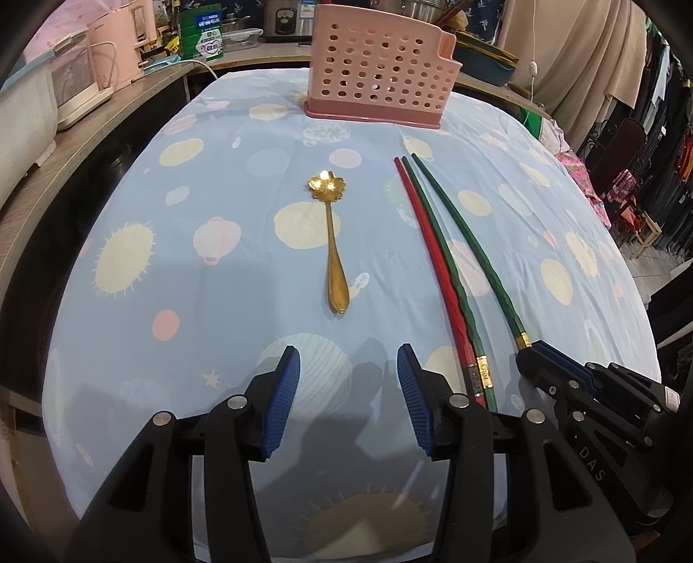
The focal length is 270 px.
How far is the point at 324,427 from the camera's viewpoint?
11.5 centimetres

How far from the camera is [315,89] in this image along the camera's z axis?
0.25 metres

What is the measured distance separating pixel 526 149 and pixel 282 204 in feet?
1.42

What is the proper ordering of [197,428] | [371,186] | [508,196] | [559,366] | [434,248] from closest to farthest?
1. [197,428]
2. [559,366]
3. [434,248]
4. [371,186]
5. [508,196]

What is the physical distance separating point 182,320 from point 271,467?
9.4cm

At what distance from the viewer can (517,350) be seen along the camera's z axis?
0.15m

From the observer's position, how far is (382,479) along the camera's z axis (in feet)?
0.34

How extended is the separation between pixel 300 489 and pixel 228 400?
6.5 cm

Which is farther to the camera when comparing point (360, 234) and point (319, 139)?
point (319, 139)

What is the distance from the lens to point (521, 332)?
0.498 feet

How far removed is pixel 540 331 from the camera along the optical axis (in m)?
0.16

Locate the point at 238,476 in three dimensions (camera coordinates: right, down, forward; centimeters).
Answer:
(-2.6, 4.7, 4.7)

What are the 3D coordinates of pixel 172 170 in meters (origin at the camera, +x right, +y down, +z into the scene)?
(-0.168, -0.106, 0.200)

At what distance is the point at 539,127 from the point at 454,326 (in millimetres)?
1048

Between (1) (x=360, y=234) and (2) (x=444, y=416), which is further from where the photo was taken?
(1) (x=360, y=234)

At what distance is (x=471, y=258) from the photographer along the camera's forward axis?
183 millimetres

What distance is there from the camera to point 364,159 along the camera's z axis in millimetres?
231

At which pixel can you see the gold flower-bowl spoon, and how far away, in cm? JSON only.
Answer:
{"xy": [333, 243], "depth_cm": 17.4}
